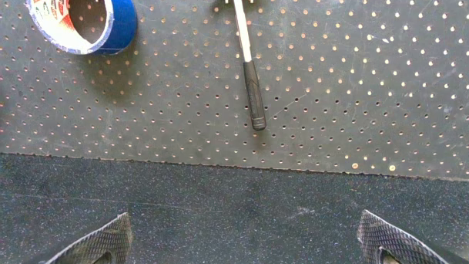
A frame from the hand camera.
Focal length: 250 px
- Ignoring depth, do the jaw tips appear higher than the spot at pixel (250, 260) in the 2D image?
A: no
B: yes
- B
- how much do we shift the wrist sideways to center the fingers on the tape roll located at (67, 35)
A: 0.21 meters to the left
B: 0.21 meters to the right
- A
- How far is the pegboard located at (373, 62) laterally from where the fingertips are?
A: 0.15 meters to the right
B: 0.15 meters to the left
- A
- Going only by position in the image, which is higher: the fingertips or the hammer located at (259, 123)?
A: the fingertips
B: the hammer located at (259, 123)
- B
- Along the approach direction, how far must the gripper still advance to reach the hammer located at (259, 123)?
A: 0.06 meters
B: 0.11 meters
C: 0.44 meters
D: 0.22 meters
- D
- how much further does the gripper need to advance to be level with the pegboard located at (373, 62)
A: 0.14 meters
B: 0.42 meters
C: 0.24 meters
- C
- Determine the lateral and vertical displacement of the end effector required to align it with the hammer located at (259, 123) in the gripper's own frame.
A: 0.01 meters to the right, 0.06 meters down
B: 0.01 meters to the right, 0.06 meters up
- A
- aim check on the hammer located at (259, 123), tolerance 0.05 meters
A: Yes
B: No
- B
